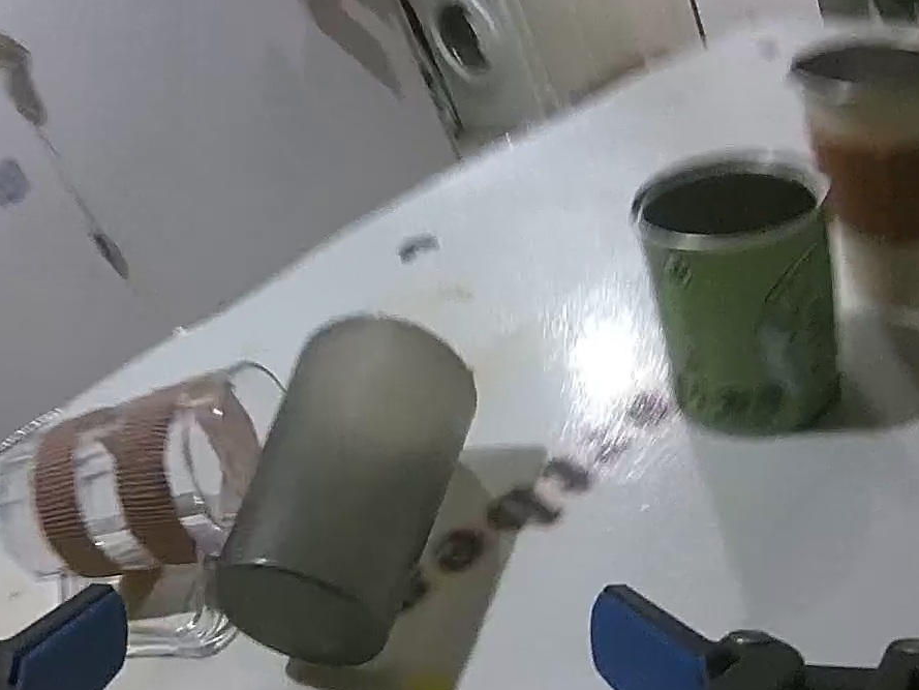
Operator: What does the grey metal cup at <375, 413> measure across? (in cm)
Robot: About 6.3 centimeters.
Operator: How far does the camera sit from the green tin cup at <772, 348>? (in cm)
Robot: About 23.2 centimeters.
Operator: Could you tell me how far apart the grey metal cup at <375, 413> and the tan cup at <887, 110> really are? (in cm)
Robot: About 21.8 centimeters.
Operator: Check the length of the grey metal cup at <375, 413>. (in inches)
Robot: About 4.9 inches.
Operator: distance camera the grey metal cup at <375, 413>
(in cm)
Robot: About 25.8 centimeters.
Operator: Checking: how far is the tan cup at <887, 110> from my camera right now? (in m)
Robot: About 0.213 meters.
